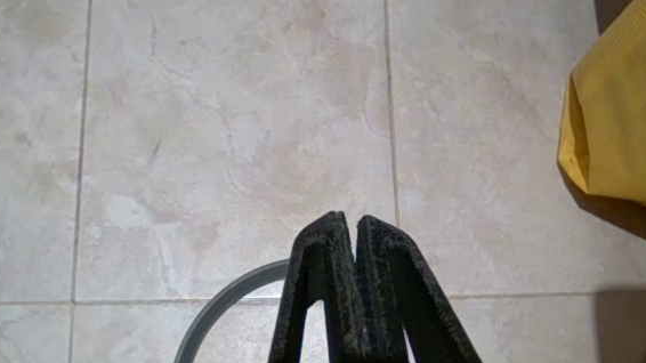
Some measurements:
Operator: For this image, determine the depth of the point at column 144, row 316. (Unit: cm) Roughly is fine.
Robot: Approximately 66 cm
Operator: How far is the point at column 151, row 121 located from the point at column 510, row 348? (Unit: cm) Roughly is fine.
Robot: Approximately 41 cm
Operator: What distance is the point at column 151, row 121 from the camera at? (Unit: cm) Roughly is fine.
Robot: Approximately 73 cm
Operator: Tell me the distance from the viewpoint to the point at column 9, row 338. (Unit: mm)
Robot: Approximately 651 mm
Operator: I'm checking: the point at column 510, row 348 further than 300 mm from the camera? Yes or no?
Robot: Yes
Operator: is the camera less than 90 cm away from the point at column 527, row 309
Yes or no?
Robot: Yes
